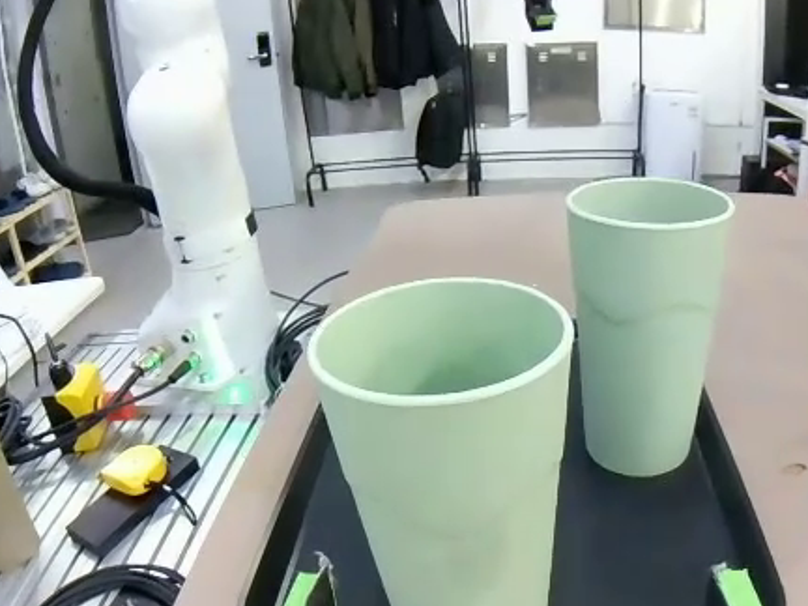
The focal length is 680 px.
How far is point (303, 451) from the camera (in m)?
0.404
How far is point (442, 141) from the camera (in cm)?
359.2
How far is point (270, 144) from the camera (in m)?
3.676
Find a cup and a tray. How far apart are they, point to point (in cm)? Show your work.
Cup: pixel (442, 375), depth ≈ 26.7 cm
Tray: pixel (642, 543), depth ≈ 34.6 cm
Offset in the image plane ≈ 13.0 cm
Depth offset = 34.6 - 26.7 = 7.9 cm
Distance = √(offset in the image plane² + depth offset²) = √(13.0² + 7.9²) = 15.2 cm
